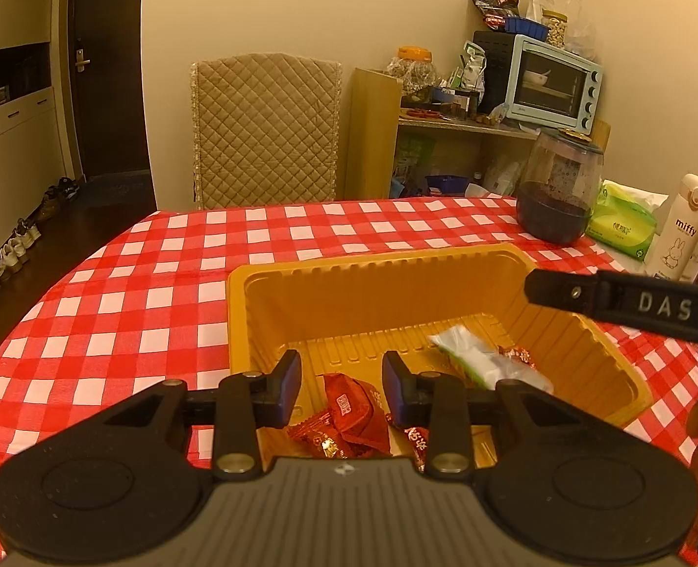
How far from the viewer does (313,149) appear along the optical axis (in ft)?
3.334

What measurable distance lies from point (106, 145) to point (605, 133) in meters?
3.187

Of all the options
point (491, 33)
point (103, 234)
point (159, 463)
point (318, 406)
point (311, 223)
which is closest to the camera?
point (159, 463)

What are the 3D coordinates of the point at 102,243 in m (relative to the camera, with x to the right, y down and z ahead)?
(-1.387, -0.214, 1.714)

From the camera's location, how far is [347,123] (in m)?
1.206

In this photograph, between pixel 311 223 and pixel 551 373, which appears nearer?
pixel 551 373

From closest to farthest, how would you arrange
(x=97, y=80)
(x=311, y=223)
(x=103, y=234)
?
(x=311, y=223) → (x=103, y=234) → (x=97, y=80)

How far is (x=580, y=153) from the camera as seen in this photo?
413 millimetres

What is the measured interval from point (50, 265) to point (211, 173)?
1.386 meters

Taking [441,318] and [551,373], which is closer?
[551,373]

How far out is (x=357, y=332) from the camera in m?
0.317

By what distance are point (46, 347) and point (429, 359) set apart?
35.5 centimetres

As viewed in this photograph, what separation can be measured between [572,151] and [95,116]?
3052 millimetres

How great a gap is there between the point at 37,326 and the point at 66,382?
0.099m

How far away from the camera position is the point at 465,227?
0.498m

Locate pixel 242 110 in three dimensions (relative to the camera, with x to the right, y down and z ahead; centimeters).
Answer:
(-29.3, -47.3, 89.4)

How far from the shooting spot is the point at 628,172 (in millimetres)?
981

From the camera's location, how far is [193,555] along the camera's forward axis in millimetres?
37

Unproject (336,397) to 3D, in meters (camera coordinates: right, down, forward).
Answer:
(-0.008, 0.075, 0.233)

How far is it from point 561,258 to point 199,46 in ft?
3.821

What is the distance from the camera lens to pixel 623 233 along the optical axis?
0.490 metres

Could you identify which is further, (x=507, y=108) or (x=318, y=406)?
(x=507, y=108)

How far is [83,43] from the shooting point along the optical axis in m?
1.741
